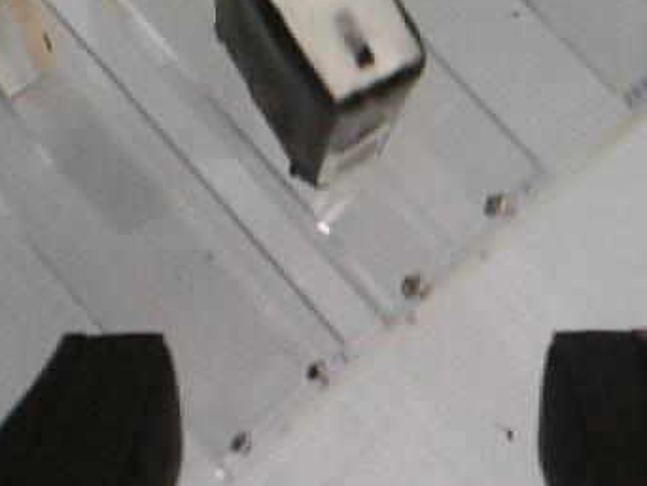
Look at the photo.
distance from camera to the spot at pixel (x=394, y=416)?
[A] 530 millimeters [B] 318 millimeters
B
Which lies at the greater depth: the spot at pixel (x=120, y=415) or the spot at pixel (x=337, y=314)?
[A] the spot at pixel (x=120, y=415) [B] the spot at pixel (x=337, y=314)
B
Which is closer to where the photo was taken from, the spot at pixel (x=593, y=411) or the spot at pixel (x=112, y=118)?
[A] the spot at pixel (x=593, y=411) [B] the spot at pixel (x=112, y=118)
A
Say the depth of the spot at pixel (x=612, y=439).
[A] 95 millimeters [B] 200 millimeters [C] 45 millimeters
A
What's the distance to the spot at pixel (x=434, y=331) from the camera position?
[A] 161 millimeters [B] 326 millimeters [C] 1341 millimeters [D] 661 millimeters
B
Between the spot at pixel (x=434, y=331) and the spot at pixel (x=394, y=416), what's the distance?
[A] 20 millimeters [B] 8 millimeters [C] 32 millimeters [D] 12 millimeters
C
